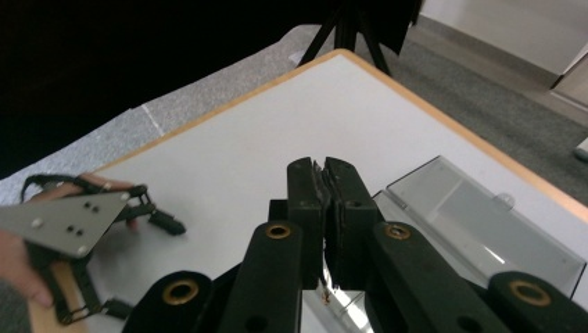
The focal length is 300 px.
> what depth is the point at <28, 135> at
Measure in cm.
106.7
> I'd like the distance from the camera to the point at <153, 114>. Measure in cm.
145.4
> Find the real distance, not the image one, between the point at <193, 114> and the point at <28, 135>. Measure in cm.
61.6
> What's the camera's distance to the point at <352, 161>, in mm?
410
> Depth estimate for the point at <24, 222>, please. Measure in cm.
21.3
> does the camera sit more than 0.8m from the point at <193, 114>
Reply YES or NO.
YES
